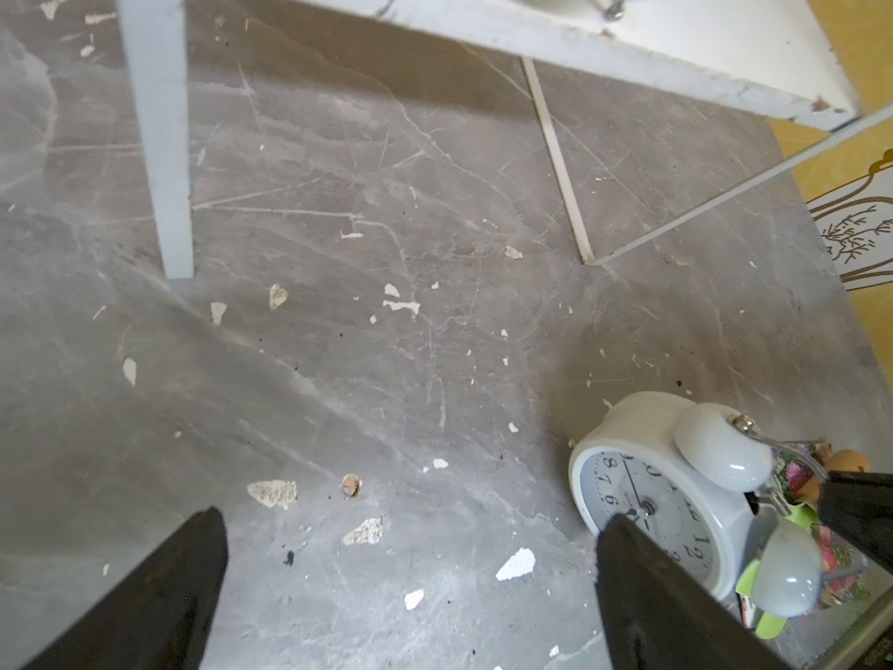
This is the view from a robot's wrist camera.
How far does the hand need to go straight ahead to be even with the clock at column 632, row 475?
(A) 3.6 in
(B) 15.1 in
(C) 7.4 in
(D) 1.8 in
(A) 3.6 in
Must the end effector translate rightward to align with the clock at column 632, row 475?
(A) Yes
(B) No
(A) Yes
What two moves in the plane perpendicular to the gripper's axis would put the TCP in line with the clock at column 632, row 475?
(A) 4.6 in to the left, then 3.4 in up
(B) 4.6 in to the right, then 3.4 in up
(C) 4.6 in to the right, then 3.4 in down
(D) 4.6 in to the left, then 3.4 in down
(C) 4.6 in to the right, then 3.4 in down
